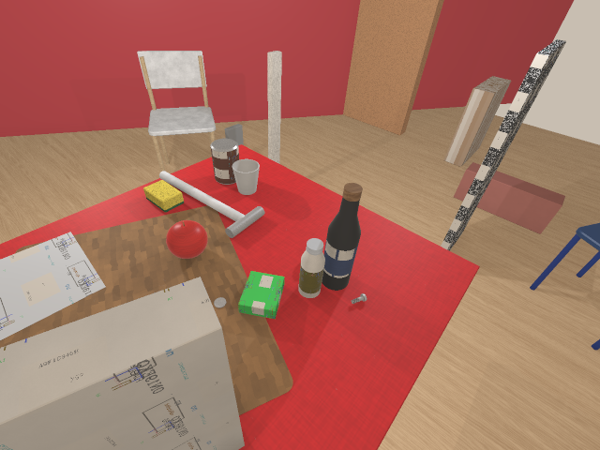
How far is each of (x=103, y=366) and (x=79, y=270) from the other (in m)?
0.54

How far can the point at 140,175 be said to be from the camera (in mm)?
2485

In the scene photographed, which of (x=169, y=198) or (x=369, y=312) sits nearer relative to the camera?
(x=369, y=312)

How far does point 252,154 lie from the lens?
3.407ft

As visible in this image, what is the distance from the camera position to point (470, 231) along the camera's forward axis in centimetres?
221.0

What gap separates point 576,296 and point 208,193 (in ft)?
7.05

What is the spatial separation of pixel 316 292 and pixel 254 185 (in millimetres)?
374

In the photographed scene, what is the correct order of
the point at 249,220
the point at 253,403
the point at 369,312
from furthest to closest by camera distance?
the point at 249,220
the point at 369,312
the point at 253,403

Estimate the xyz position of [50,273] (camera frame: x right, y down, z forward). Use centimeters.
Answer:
(-50.0, 9.7, 62.5)

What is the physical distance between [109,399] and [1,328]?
19.56 inches

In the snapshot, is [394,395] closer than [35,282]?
Yes

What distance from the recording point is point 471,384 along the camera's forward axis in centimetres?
139.8

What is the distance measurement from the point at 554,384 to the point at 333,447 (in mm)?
1544

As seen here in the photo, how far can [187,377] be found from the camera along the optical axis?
248mm

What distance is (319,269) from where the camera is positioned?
565 mm

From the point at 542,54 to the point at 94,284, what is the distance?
160.5 centimetres

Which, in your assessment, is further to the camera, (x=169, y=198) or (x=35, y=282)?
(x=169, y=198)

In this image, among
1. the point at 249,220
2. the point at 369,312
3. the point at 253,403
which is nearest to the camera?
the point at 253,403

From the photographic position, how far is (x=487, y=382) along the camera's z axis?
1412 mm

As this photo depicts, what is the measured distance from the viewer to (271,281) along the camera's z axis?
60.9 cm

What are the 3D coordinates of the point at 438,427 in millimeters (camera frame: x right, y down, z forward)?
(559, 816, 1263)

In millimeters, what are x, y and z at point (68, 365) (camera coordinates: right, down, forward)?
(-151, 91, 204)

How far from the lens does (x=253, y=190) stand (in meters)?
0.86
